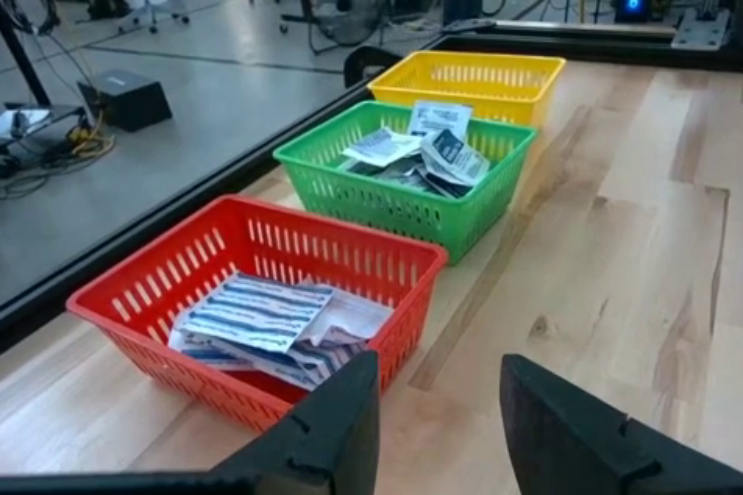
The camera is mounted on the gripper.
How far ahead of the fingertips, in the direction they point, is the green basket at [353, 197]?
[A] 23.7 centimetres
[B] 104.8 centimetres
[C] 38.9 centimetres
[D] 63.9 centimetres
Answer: A
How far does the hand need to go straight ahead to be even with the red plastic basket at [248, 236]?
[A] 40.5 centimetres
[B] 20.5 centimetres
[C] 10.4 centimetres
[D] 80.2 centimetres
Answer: B
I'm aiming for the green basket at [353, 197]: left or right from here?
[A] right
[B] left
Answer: B
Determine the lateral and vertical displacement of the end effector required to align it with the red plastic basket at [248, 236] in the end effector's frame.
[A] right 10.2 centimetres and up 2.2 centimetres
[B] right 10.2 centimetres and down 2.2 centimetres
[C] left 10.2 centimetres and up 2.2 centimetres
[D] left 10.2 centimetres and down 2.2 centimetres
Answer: D
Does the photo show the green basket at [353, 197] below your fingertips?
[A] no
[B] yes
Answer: A
